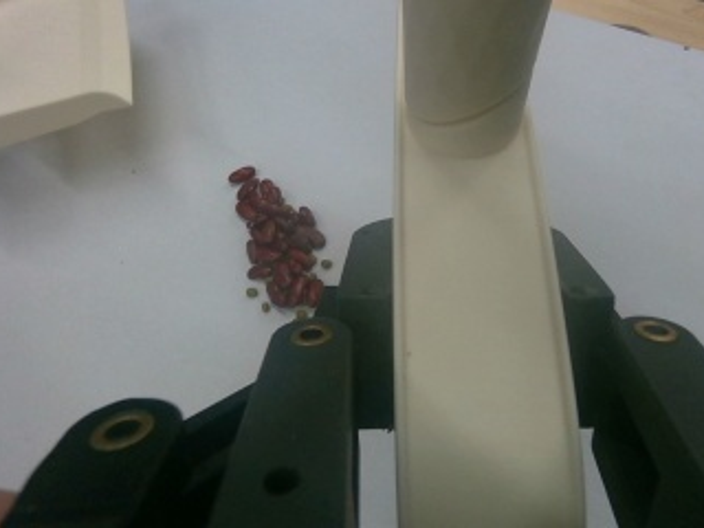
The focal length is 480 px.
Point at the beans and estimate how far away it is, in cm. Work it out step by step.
Position in the image: (278, 249)
Edge pixels: (248, 242), (317, 230)
Size in the image = sqrt((317 - 248)^2 + (242 - 230)^2) = 70 px
True size: about 3.7 cm
Distance = focal length * true size / size in the image = 480 * 3.7 / 70 = 25.4 cm
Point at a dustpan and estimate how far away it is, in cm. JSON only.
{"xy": [38, 60], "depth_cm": 28.6}
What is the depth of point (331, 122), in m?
0.305
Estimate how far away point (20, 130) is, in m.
0.260
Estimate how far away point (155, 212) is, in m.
0.273
